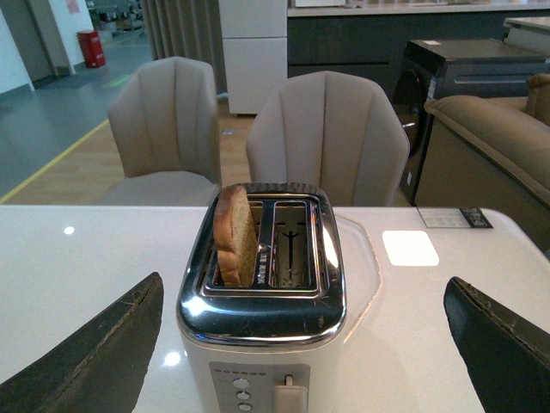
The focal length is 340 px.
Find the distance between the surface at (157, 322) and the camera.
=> 96 mm.
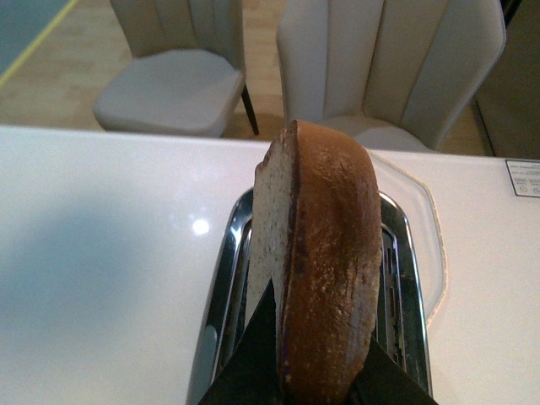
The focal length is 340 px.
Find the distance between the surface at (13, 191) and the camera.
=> 556 mm.
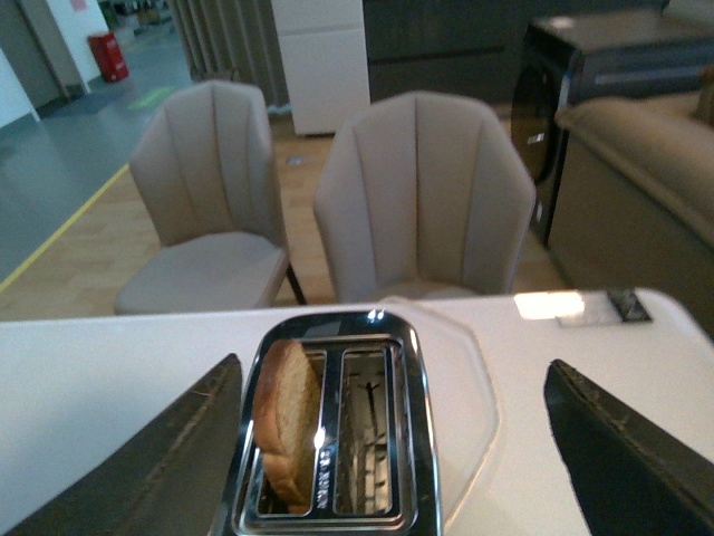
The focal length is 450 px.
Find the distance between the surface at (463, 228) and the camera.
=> 1097 mm.
